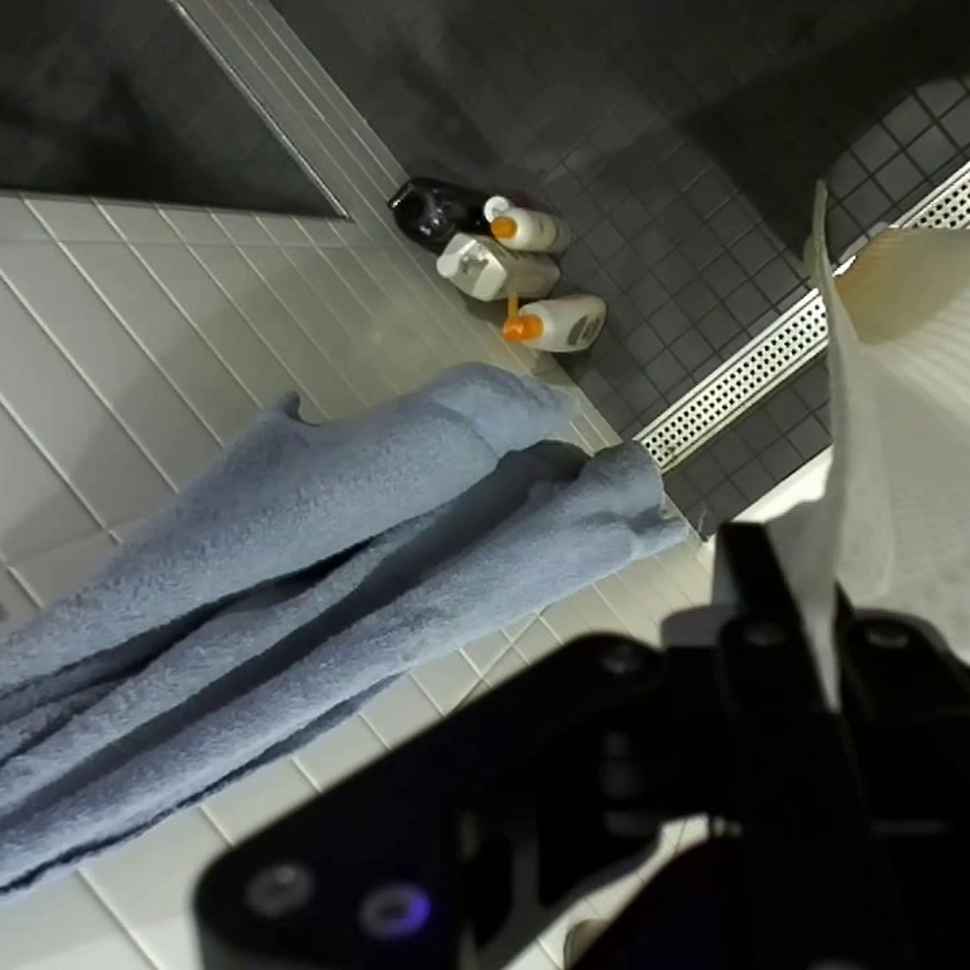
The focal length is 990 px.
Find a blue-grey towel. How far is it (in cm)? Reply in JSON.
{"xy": [377, 534], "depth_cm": 57.8}
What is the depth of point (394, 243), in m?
1.309
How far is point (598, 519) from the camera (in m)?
0.767
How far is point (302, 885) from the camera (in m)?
0.083
